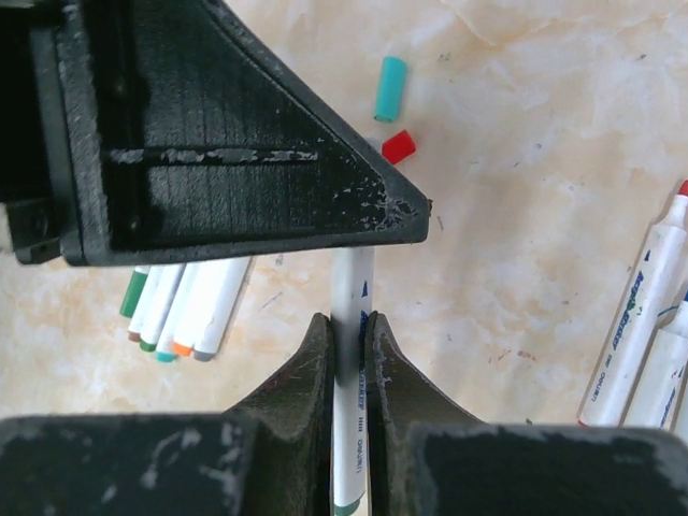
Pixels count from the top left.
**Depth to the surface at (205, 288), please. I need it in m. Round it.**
0.27 meters

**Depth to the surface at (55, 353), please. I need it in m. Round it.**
0.33 meters

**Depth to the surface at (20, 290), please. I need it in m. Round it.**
0.36 meters

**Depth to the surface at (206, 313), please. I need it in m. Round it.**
0.27 meters

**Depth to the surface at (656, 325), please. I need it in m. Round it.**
0.18 meters

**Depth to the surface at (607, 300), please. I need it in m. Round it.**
0.19 meters

